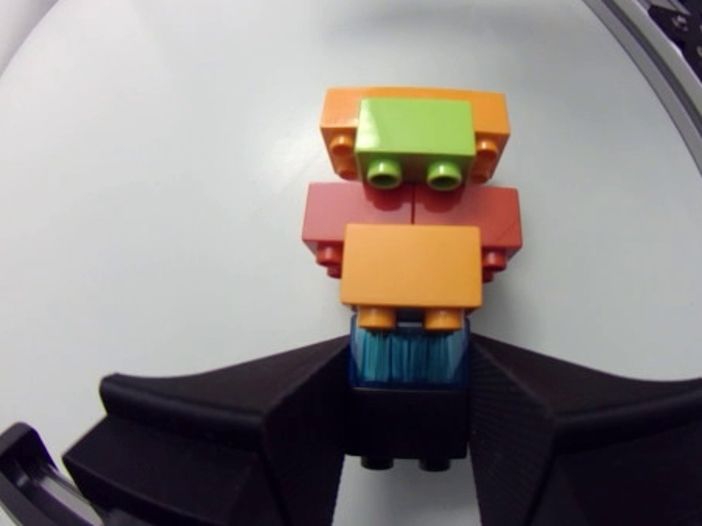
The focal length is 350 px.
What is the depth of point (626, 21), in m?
0.182
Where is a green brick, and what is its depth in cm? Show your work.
Position in the image: (413, 131)
Edge pixels: (355, 140), (473, 140)
Span in the image = 473 − 355 = 118 px
True span ≈ 3.4 cm
Distance from the camera = focal length × true span / span in the image = 350 × 3.4 / 118 = 10.1 cm
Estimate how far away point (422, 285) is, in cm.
8.6
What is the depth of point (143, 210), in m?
0.151
